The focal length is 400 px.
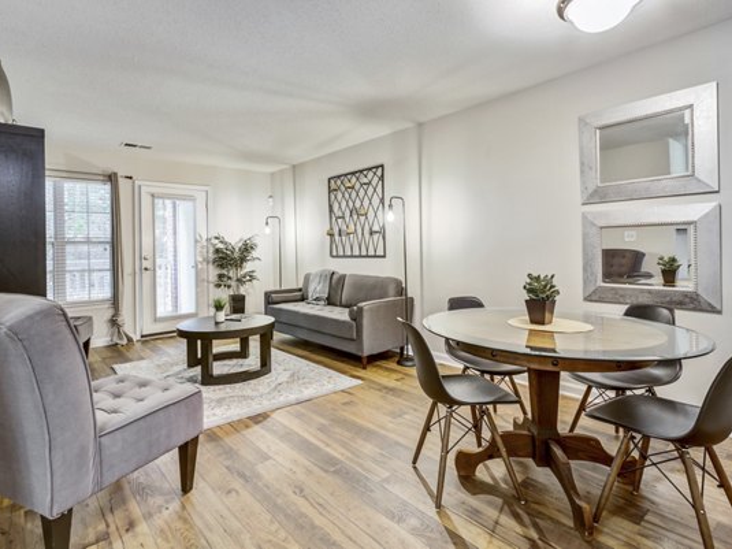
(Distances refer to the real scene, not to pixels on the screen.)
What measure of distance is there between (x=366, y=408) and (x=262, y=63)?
102 inches

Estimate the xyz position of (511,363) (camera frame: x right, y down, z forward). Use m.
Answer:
(0.59, 0.36, 1.65)

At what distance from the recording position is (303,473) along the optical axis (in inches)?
82.3

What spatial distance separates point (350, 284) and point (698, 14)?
12.1 ft

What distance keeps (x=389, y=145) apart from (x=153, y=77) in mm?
2494

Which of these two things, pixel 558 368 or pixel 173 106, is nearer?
pixel 558 368

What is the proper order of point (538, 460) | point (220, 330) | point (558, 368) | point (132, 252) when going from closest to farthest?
point (558, 368)
point (538, 460)
point (220, 330)
point (132, 252)

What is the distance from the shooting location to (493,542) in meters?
1.58

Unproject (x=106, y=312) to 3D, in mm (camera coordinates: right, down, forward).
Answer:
(-3314, 488, 5000)

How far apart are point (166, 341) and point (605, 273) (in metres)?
4.92

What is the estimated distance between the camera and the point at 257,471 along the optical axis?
2101mm

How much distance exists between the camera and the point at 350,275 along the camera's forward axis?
197 inches

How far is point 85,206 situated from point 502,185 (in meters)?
4.85

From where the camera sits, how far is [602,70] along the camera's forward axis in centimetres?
296

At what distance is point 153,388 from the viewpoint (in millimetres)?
1892

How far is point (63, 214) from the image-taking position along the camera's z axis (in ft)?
15.4

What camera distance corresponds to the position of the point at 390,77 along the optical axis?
3090mm

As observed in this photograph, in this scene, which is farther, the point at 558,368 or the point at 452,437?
the point at 452,437

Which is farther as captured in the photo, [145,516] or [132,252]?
[132,252]

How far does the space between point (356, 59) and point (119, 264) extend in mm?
3998

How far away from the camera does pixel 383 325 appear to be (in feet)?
13.3

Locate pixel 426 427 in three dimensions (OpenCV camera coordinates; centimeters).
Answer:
(31, 80, 210)

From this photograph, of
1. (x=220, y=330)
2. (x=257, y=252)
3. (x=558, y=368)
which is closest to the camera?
(x=558, y=368)
